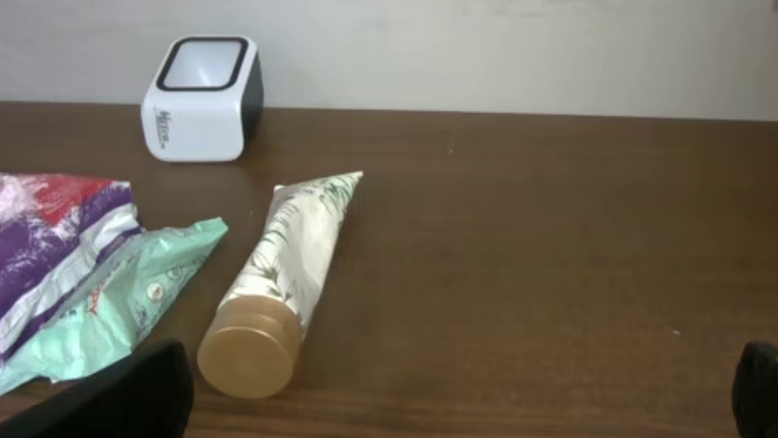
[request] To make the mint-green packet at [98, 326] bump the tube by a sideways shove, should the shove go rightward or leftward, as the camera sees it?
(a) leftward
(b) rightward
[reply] b
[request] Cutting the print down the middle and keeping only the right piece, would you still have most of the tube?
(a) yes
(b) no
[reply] b
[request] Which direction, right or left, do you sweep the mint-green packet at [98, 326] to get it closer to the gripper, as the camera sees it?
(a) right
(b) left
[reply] a
